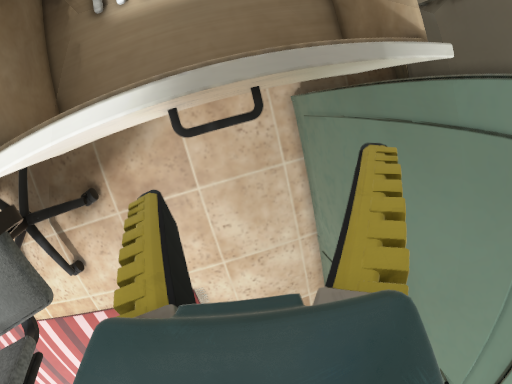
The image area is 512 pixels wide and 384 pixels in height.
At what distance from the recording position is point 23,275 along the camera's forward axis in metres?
0.40

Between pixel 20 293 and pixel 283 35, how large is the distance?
2.406 feet

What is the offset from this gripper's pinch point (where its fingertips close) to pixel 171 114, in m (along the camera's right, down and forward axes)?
(-0.088, -0.078, 0.111)

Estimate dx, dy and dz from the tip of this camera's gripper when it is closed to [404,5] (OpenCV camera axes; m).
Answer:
(0.160, -0.202, 0.065)

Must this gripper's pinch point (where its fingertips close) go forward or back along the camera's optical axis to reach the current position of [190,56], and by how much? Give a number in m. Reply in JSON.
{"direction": "forward", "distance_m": 0.176}

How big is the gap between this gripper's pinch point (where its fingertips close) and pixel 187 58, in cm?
26.8

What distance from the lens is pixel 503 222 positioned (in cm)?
20.5

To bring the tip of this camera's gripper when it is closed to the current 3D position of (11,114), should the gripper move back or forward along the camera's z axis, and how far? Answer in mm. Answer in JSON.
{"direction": "forward", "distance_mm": 47}

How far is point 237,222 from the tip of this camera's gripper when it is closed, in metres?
0.82

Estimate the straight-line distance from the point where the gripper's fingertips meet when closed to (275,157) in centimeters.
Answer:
78.6

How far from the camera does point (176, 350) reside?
4.5cm

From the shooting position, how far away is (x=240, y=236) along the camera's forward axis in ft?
3.19

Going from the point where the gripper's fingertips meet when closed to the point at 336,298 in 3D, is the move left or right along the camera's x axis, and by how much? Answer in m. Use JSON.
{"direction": "right", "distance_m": 0.016}

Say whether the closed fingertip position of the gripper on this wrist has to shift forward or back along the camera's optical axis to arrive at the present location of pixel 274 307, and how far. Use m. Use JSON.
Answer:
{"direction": "back", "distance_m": 0.086}

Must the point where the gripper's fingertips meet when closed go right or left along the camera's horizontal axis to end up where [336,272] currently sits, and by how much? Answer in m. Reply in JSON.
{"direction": "right", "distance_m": 0.020}

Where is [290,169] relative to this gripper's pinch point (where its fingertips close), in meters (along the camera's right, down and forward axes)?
(0.121, -0.079, 0.798)

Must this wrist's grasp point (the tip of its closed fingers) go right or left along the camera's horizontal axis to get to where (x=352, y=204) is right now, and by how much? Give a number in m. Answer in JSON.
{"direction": "right", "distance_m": 0.032}

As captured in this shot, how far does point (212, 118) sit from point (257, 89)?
60.5cm

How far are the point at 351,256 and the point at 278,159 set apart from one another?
86.2cm

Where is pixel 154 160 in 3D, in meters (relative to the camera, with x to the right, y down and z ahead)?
(-0.339, -0.105, 0.833)
